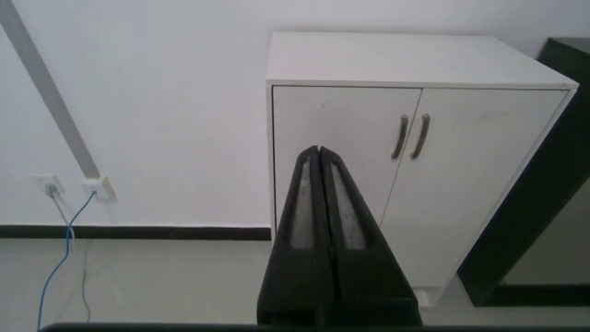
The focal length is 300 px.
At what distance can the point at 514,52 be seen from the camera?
0.577m

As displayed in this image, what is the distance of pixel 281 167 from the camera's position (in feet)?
1.778

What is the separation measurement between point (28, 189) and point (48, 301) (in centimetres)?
35.0

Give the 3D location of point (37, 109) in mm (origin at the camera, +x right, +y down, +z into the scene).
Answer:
(-645, -154, 759)

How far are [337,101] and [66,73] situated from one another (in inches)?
25.54

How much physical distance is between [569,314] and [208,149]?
3.956 ft

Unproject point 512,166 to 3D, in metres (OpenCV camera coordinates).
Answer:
(0.403, -0.008, 0.560)

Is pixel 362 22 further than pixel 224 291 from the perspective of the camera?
No

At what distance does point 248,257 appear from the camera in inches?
41.01

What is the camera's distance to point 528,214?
70.1 cm

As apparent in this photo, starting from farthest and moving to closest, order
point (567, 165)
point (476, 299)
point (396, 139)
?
1. point (476, 299)
2. point (567, 165)
3. point (396, 139)

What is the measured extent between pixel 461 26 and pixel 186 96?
25.28 inches

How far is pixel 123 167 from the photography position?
0.880 metres

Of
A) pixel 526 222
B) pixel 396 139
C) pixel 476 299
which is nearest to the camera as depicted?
pixel 396 139

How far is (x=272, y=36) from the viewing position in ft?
2.012

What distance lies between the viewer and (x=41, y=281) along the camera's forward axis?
0.972 m

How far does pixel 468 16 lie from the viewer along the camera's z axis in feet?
2.097

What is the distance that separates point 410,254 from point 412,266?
0.055 metres

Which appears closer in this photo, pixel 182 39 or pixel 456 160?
pixel 456 160

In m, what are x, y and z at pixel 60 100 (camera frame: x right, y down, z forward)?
(-0.572, -0.170, 0.738)

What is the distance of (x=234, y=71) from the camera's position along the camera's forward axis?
2.308 ft

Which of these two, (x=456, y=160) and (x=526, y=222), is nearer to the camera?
(x=456, y=160)

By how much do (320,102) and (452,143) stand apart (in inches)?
9.71
